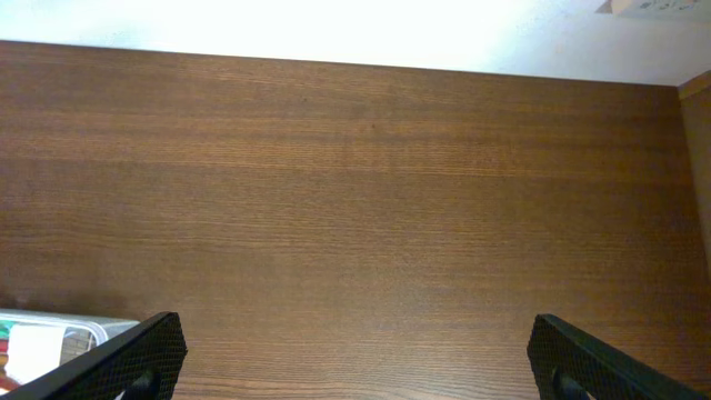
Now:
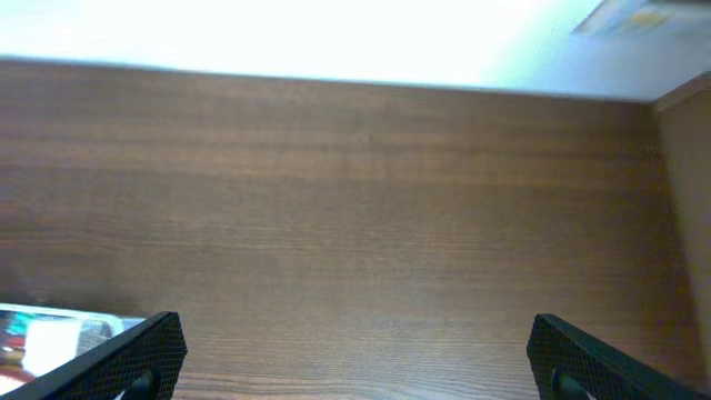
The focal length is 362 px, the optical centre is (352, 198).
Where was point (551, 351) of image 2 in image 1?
on the gripper
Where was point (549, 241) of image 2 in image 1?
[562, 238]
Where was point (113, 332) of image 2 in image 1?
[98, 339]
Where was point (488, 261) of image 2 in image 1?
[497, 259]
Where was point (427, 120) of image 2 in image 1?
[434, 107]
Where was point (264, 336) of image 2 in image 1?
[261, 338]
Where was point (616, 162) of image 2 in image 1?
[635, 153]
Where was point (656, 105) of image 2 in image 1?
[678, 90]
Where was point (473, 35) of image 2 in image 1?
[488, 13]
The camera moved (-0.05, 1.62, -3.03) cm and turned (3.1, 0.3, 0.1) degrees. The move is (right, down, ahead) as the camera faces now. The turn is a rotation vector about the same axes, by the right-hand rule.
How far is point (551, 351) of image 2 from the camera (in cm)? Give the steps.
In image 1: it moves with the camera, so can't triangulate
Estimated depth ≈ 8.5 cm
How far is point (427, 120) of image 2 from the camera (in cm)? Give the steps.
In image 1: (434, 107)
Lens distortion: small
With the camera's turn undone = (434, 107) rotated by (-3.1, -0.3, -0.1) degrees = (431, 128)
Disparity in y = 128 − 120 = 8 px, too small to triangulate
Estimated depth ≈ 51.6 cm
